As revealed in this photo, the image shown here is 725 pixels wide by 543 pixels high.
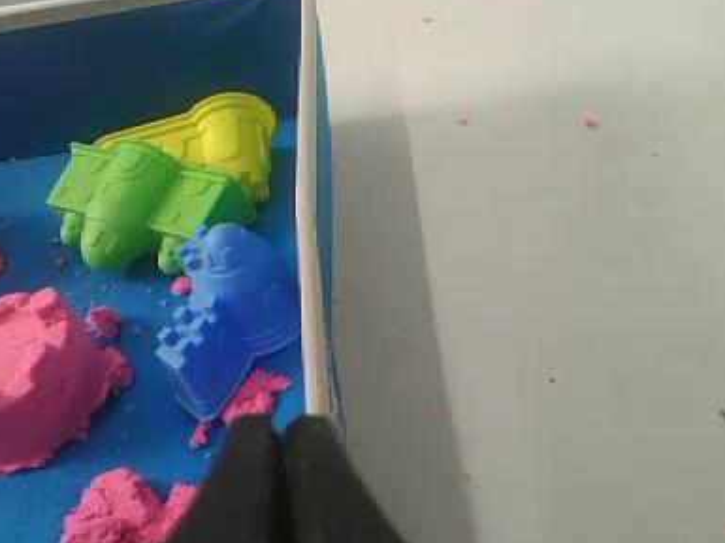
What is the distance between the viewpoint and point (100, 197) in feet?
1.021

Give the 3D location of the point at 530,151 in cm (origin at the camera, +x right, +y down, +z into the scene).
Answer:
(7.3, -5.3, 41.5)

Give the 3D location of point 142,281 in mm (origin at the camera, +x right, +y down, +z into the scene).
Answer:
(-77, 4, 318)

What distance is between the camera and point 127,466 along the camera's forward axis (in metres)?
0.262

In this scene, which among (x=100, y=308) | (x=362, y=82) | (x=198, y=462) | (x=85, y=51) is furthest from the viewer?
(x=362, y=82)

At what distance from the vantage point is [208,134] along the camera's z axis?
0.346 meters

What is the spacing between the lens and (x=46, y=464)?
0.867ft

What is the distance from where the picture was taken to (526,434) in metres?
0.284

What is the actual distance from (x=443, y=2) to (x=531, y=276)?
28.4cm

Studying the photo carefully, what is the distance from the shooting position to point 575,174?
1.304 feet

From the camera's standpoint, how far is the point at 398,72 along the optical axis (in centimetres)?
49.7

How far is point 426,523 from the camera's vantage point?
0.261m

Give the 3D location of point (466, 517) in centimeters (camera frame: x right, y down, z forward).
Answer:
(2.8, 6.7, 26.1)

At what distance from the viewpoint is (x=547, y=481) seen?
26.9 centimetres

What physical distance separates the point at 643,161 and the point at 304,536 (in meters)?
0.342

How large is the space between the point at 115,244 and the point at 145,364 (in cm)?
4.5

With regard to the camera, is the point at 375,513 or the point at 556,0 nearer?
the point at 375,513

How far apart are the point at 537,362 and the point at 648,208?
3.91 inches

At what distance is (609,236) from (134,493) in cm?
20.2

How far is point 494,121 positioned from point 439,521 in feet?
0.756

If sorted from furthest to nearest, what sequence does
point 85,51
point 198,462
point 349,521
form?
point 85,51 → point 198,462 → point 349,521

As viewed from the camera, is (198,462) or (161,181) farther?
(161,181)
